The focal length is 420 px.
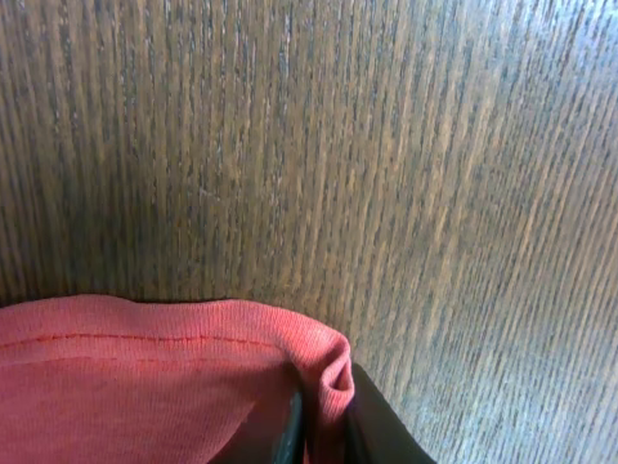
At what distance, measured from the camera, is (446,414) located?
0.100 m

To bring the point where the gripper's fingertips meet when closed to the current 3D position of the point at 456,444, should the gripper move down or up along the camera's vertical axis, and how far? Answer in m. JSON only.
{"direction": "down", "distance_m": 0.019}

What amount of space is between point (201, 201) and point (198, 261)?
0.50 inches

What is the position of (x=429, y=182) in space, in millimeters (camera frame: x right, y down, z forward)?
(23, -10, 80)

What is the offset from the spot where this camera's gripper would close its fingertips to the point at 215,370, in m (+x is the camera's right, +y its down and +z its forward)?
(-0.023, -0.004, -0.003)

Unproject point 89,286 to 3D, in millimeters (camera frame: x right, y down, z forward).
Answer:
(-45, 11, 86)

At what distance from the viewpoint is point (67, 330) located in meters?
0.088

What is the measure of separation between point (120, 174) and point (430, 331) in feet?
0.234

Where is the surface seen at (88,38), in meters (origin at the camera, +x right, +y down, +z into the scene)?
(-0.037, -0.032, 0.070)

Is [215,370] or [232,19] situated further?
[215,370]

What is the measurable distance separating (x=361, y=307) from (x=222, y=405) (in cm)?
3.9

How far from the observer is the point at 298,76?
0.072 metres

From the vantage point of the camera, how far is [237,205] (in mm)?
81

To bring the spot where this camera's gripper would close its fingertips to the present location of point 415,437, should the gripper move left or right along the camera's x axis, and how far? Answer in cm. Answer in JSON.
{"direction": "right", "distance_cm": 2.4}

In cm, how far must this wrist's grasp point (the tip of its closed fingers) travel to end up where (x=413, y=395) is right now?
2.3

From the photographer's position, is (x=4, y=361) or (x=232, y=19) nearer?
(x=232, y=19)

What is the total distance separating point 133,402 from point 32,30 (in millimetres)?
76

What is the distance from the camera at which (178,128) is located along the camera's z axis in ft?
0.248

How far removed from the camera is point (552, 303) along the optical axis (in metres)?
0.090

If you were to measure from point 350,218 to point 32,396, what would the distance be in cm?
8.0

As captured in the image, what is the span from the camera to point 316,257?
3.34 inches

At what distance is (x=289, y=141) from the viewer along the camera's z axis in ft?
0.251

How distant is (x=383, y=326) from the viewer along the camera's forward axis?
0.299 ft
